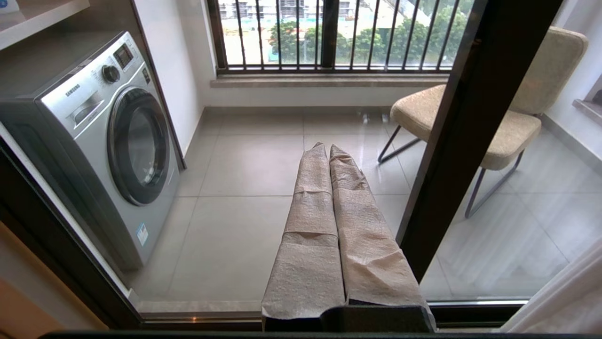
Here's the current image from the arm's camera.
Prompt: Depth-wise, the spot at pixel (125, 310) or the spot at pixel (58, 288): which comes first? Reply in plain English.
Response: The spot at pixel (125, 310) and the spot at pixel (58, 288) differ in depth, and the closer of them is the spot at pixel (58, 288).

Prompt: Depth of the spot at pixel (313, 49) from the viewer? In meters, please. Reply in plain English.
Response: From the viewpoint of this photo, the spot at pixel (313, 49) is 2.08 m away.

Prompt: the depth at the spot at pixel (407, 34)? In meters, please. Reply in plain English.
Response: In this image, the depth of the spot at pixel (407, 34) is roughly 2.00 m.

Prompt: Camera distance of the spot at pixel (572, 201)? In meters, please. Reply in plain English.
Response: The depth of the spot at pixel (572, 201) is 1.64 m.

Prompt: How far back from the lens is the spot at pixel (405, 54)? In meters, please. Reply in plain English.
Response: The photo places the spot at pixel (405, 54) at a depth of 2.10 m.

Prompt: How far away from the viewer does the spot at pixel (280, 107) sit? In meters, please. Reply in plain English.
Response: The spot at pixel (280, 107) sits 2.27 m from the camera.

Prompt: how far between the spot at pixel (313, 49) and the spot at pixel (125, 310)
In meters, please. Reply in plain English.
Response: The real-world distance between the spot at pixel (313, 49) and the spot at pixel (125, 310) is approximately 1.83 m.

